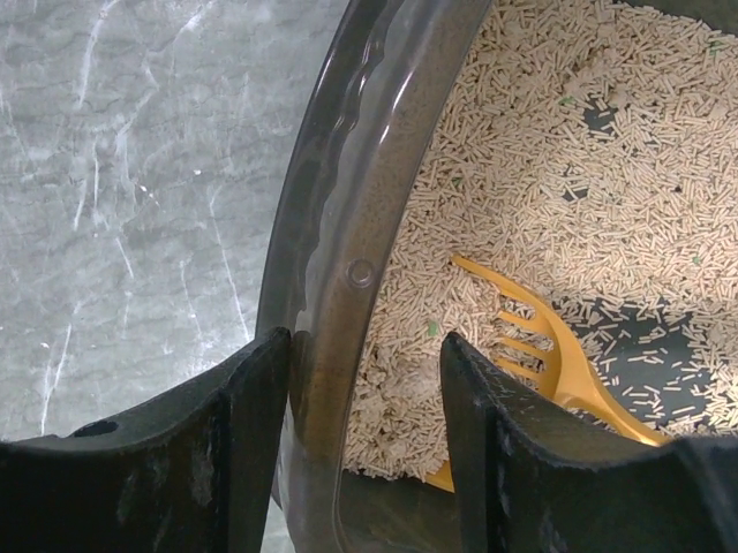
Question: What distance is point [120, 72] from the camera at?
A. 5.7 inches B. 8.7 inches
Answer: B.

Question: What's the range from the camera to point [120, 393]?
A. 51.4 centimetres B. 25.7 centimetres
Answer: B.

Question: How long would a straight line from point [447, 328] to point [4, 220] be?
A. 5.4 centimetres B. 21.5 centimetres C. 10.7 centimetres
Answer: B.

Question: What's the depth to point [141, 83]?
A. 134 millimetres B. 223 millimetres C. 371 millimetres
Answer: B.

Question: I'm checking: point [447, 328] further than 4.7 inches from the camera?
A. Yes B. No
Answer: A.

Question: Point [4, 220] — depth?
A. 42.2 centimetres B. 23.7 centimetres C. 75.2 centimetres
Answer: B.

